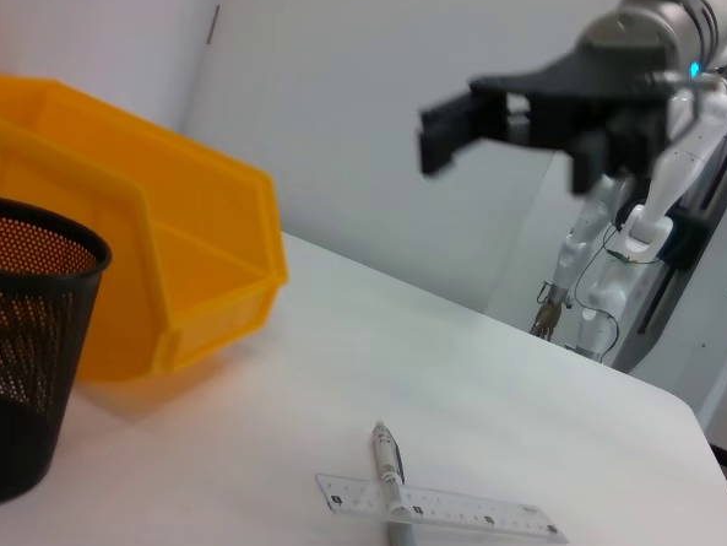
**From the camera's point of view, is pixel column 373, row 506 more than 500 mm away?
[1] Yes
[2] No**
2

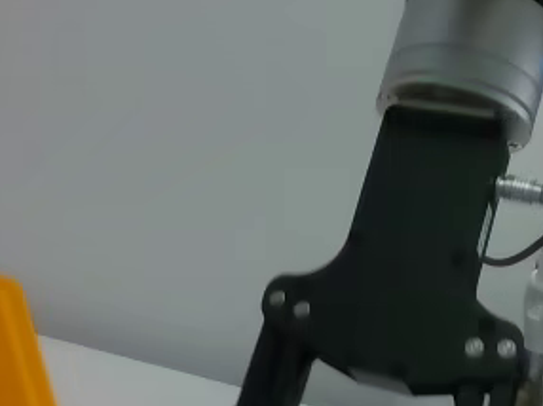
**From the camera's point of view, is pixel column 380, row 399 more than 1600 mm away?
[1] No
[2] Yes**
1

